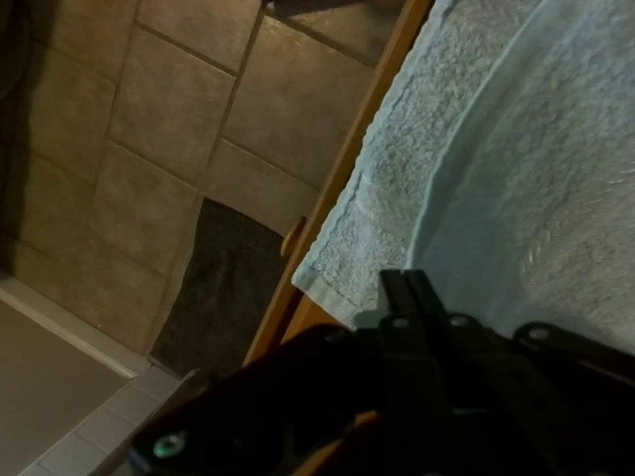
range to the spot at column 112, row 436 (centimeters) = 130.9
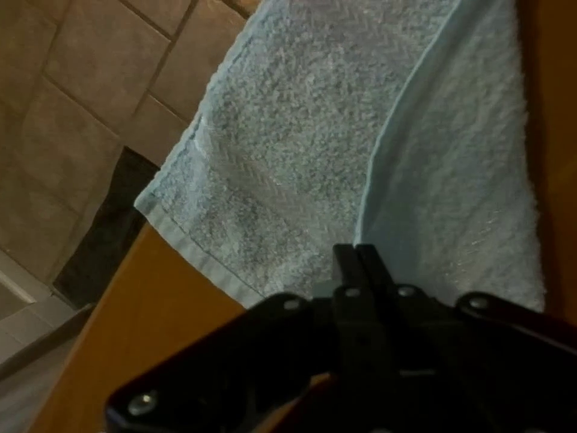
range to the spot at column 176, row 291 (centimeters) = 28.7
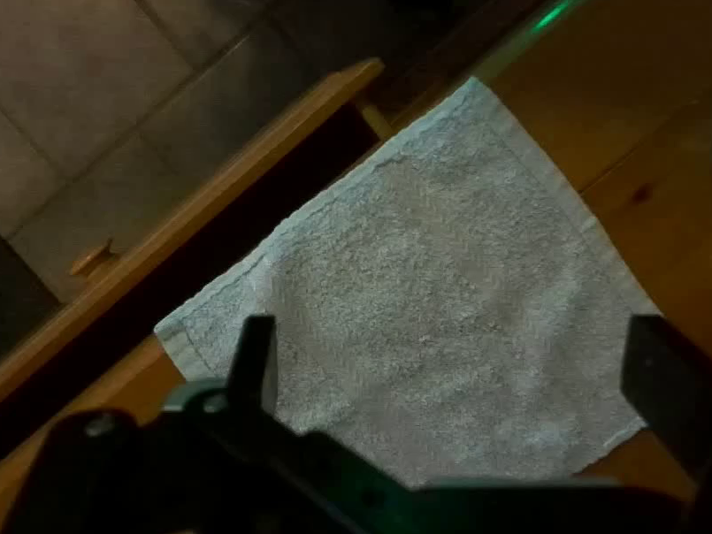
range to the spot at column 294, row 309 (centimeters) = 35.7
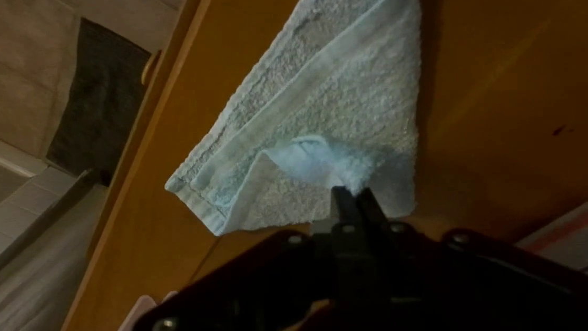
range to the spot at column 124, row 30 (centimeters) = 120.1
